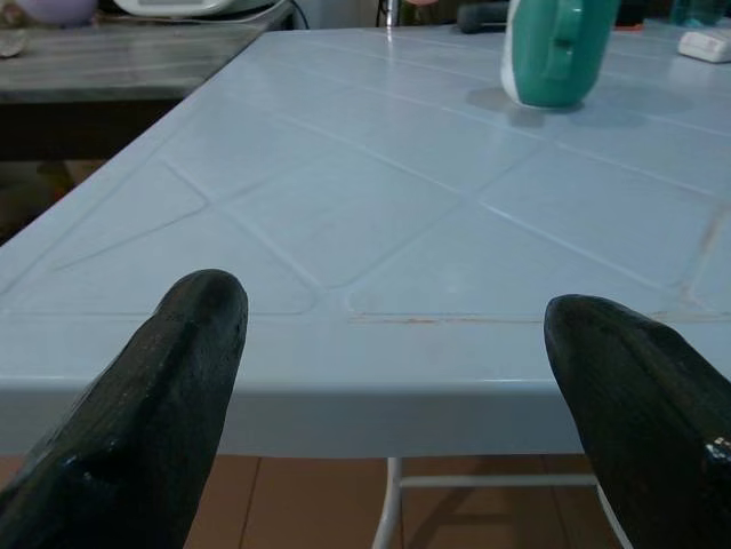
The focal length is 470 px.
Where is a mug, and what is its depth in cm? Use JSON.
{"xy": [556, 39], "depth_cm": 34.5}
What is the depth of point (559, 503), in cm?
85.2
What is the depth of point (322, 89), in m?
0.467
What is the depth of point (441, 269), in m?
0.214
